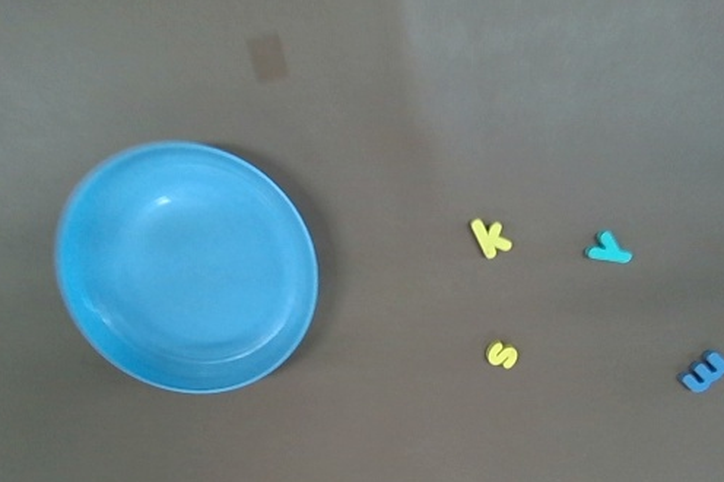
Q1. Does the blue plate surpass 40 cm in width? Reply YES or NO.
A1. NO

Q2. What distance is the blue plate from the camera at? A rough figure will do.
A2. 45 cm

